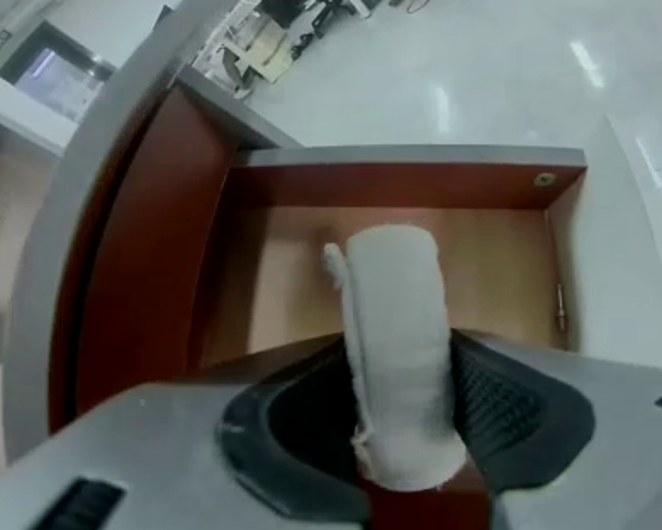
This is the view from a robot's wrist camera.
How far is the white cloth-like roll at (399,337) from me, looking through this camera?
(A) 5.0 centimetres
(B) 2.9 centimetres
(C) 8.6 centimetres
(C)
How far is pixel (576,169) from me, looking through this camera?
(A) 2.0 centimetres
(B) 8.8 centimetres
(C) 5.4 centimetres
(D) 3.3 centimetres
(B)
How far is the desk drawer at (277,269) from me, looking through this camera?
(A) 18.8 centimetres
(B) 8.7 centimetres
(A)
How far is pixel (408,135) from me, looking through this camera?
(A) 61.6 centimetres
(B) 94.6 centimetres
(B)
How far is pixel (323,28) from me, looking through this camera?
(A) 91.9 centimetres
(B) 183.7 centimetres
(C) 130.0 centimetres
(B)
How far is pixel (362,187) from me, looking through this camera?
(A) 15.1 centimetres
(B) 30.1 centimetres
(A)
